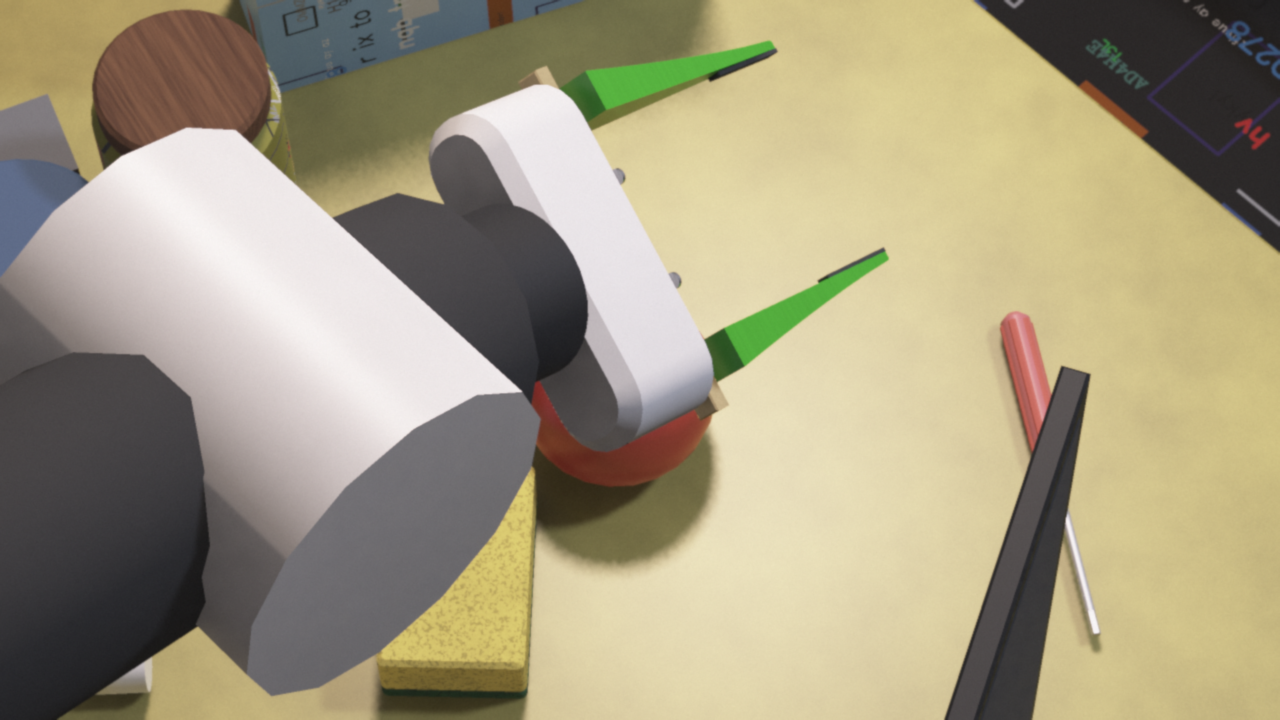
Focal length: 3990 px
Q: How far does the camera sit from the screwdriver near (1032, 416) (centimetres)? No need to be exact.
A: Around 158 cm.
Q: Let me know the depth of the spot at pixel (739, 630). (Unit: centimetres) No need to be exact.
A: Around 156 cm.
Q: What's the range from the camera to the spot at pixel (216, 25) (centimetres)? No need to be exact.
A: Around 152 cm.
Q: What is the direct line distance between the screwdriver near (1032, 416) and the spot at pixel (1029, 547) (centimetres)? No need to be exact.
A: Around 58 cm.
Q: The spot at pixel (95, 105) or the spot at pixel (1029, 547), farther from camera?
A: The spot at pixel (95, 105).
